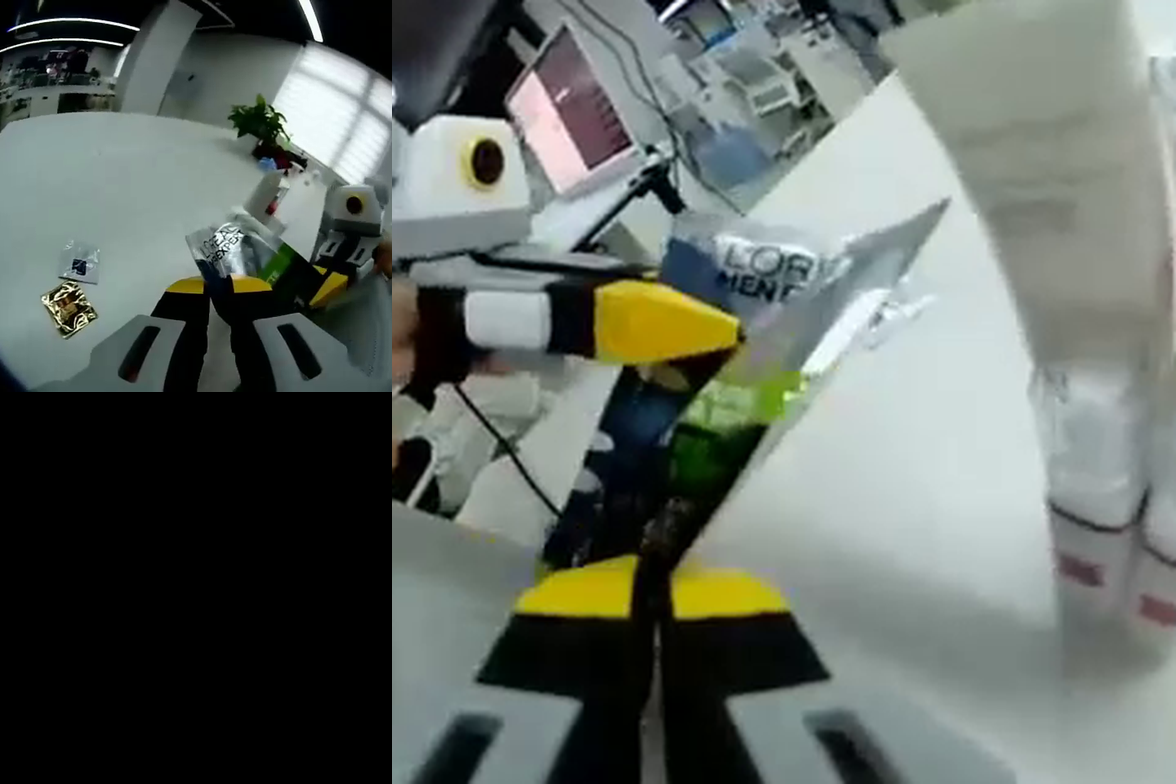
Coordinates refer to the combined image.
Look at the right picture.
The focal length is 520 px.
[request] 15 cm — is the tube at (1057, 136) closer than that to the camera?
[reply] yes
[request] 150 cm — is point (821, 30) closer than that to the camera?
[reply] no
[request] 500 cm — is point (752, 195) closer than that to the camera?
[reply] yes
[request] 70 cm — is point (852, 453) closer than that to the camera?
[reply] yes
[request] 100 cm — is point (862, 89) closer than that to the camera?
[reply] no
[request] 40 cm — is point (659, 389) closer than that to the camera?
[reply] yes
